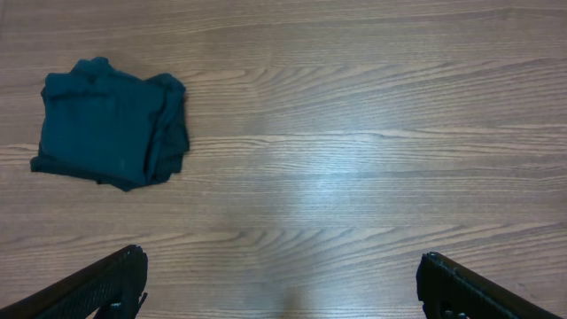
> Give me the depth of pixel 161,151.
About 45.9 centimetres
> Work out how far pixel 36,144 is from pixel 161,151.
About 24.9 centimetres
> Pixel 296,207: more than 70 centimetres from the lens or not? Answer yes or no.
No
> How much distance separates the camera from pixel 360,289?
About 45.3 centimetres
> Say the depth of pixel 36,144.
About 50.6 centimetres
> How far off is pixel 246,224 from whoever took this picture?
About 47.4 centimetres
